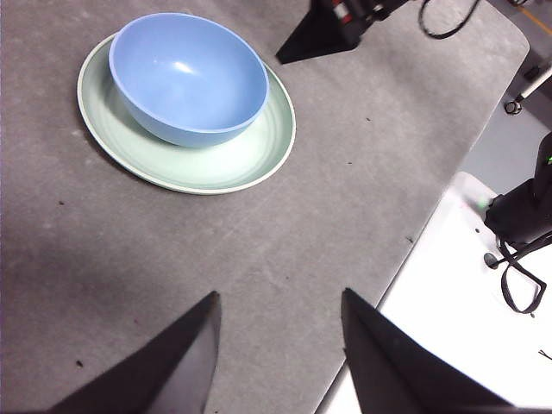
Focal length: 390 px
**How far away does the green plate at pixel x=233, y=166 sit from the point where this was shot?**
37.9 centimeters

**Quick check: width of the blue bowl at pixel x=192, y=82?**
13.2 centimeters

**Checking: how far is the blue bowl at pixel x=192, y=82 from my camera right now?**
40.2 centimeters

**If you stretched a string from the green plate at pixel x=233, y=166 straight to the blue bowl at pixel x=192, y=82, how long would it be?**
10.1 centimeters

